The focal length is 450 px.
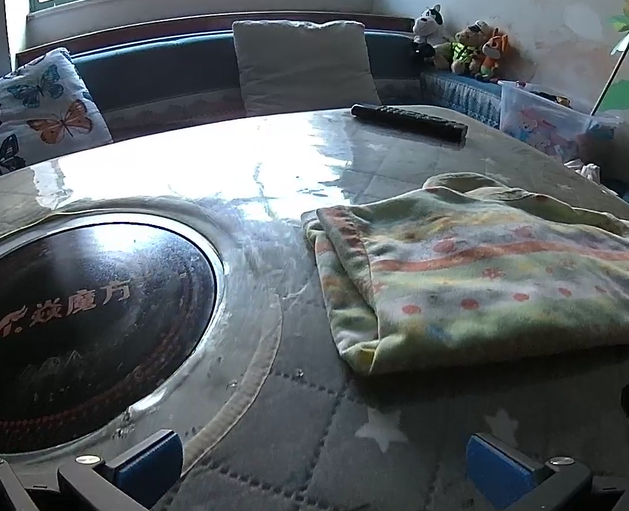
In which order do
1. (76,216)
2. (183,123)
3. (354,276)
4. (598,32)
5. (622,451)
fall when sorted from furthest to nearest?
(183,123), (598,32), (76,216), (354,276), (622,451)

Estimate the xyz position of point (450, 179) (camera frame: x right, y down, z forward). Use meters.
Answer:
(0.124, -0.073, 0.396)

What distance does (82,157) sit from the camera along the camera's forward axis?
508 millimetres

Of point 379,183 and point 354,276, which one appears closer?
point 354,276

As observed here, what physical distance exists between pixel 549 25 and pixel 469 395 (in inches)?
75.59

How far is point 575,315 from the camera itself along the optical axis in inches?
8.98

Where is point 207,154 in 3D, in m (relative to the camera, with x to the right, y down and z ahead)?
(-0.120, -0.117, 0.489)

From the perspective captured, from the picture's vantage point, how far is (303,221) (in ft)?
1.13

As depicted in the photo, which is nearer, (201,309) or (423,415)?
(423,415)

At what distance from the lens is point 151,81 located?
5.438 ft

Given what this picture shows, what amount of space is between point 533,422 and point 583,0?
73.18 inches

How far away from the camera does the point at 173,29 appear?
1.93 metres

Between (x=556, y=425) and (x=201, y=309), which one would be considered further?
(x=201, y=309)

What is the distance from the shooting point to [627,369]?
8.81 inches

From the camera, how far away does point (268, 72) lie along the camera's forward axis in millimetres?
1760

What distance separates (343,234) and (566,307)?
0.15 metres

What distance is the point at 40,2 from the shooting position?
6.171 ft

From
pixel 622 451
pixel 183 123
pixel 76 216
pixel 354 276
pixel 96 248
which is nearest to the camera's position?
pixel 622 451

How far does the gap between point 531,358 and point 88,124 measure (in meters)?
1.63

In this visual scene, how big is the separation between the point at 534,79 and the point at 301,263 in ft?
6.11

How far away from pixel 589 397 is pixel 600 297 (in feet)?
0.23

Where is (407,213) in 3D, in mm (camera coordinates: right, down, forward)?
(68, -32, 323)

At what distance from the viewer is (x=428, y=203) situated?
0.32m
